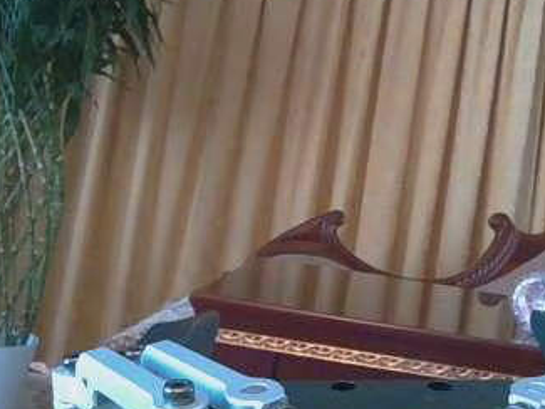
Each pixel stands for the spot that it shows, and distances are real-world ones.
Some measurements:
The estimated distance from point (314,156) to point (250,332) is 2.17 m.
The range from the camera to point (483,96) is 2.67 m.
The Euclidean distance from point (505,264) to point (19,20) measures 1.73 m.
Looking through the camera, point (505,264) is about 2.17 m away.
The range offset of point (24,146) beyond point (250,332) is 1.53 m.
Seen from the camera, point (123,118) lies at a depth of 2.85 m.
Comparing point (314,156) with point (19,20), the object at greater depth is point (314,156).
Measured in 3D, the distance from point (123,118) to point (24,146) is 0.73 m.
